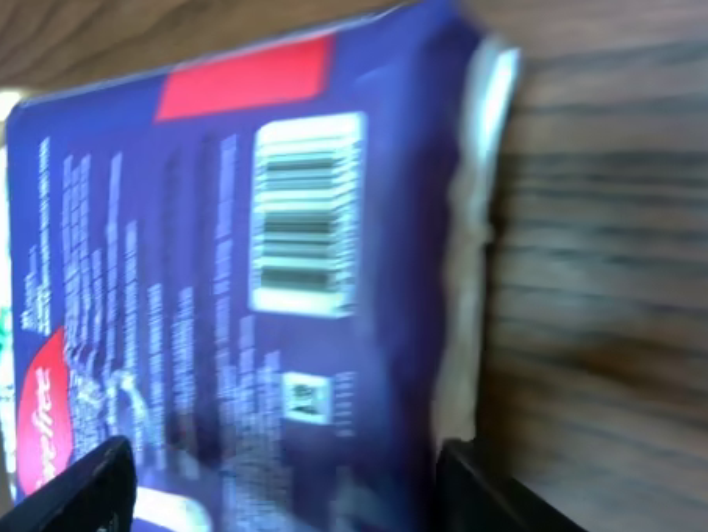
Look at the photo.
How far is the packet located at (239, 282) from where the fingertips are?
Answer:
approximately 35 mm
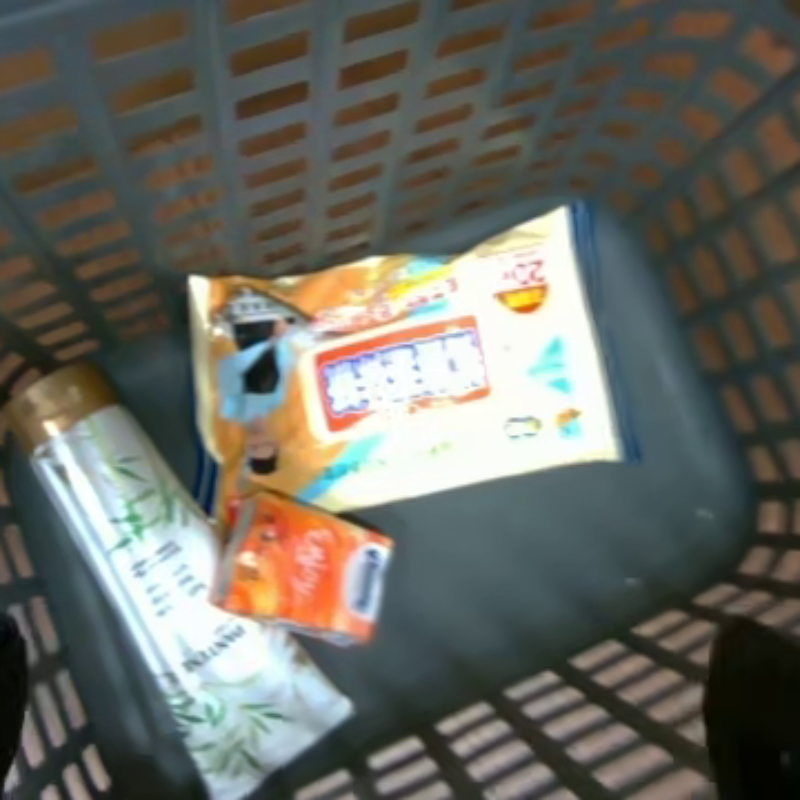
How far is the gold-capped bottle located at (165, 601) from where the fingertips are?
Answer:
approximately 249 mm
